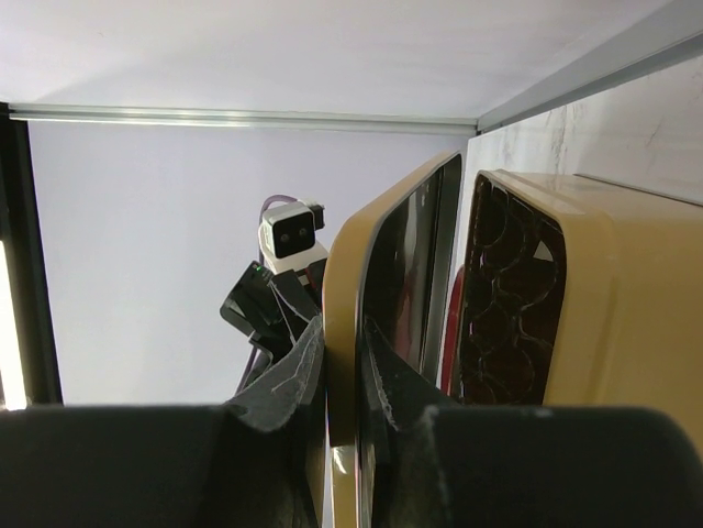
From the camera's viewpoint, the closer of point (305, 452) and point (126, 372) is point (305, 452).
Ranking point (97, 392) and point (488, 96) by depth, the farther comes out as point (97, 392).
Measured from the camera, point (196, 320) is 96.9cm away.
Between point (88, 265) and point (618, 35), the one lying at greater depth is point (88, 265).
